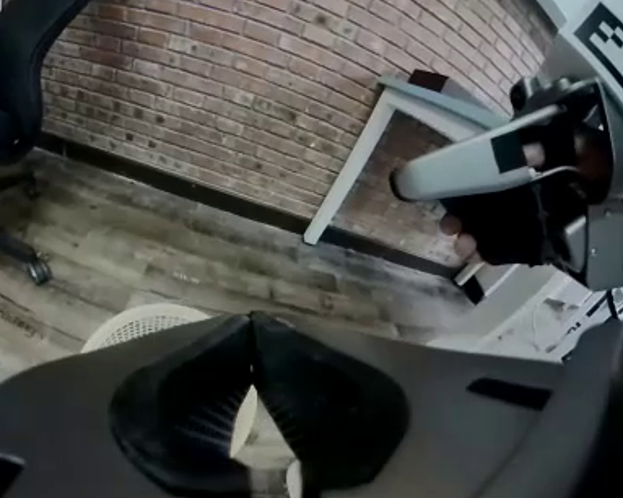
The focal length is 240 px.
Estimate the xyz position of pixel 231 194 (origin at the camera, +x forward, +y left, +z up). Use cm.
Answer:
(99.2, 33.6, 22.9)

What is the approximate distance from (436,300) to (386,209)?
61.7cm

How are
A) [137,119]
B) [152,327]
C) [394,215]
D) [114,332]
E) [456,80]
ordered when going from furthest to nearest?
[394,215] → [456,80] → [137,119] → [152,327] → [114,332]

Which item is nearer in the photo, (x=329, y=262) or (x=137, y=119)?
(x=137, y=119)

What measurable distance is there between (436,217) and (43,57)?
1633mm

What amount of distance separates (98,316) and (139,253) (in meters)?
0.25

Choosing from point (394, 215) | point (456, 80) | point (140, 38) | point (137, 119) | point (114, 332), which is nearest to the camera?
point (114, 332)

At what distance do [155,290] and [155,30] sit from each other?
2.886 ft

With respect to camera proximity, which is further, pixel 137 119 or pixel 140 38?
pixel 137 119

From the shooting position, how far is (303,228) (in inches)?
45.91

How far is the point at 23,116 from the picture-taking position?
9.73 inches

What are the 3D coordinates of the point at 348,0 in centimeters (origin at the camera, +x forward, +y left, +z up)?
(57.0, -17.9, 78.5)

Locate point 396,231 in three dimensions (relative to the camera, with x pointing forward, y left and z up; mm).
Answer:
(1294, -436, 79)

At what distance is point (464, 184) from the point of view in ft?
0.43

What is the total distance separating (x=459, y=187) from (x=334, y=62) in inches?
32.61

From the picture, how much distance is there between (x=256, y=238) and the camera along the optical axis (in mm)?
1022

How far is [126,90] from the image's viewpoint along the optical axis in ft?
2.00

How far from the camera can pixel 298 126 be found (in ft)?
2.77

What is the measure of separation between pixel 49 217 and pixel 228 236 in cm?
68.0

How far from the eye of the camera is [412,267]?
1.48 meters

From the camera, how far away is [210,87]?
0.68 meters

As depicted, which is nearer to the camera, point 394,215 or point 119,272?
point 119,272

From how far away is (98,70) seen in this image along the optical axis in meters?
0.53
